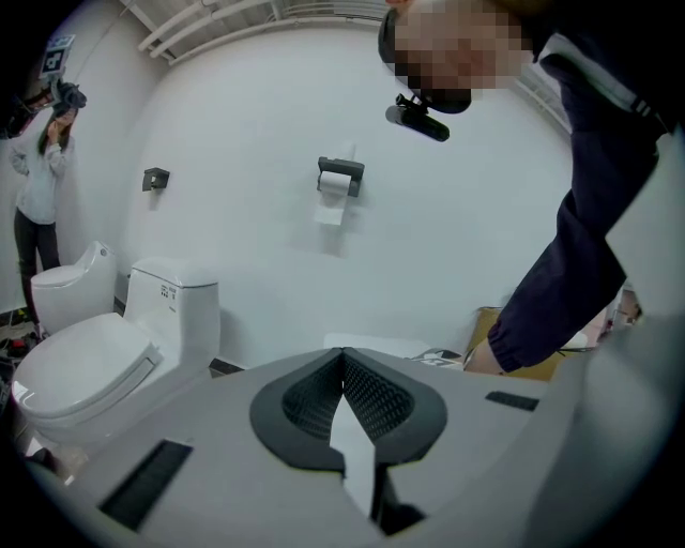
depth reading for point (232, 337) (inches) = 27
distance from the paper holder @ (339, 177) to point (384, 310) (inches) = 22
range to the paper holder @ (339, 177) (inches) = 20
